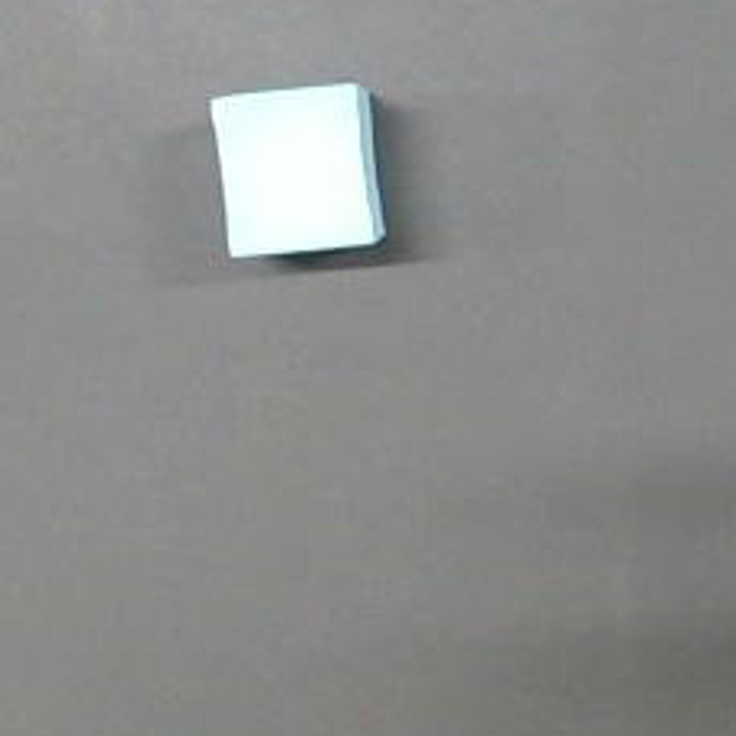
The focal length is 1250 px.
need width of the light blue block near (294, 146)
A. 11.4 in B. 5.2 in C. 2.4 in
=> C. 2.4 in
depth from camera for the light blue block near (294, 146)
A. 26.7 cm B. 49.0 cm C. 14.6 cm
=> B. 49.0 cm
